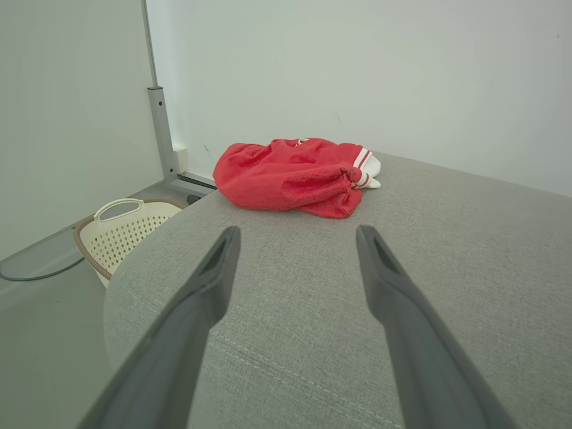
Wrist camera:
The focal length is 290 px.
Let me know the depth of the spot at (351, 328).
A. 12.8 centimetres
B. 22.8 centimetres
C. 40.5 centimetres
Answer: B.
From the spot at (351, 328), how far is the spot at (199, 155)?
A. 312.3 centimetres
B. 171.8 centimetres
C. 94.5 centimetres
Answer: C.
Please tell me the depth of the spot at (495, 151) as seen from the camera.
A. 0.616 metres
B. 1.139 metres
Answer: A.
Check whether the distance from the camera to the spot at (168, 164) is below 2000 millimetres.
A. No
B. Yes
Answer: B.
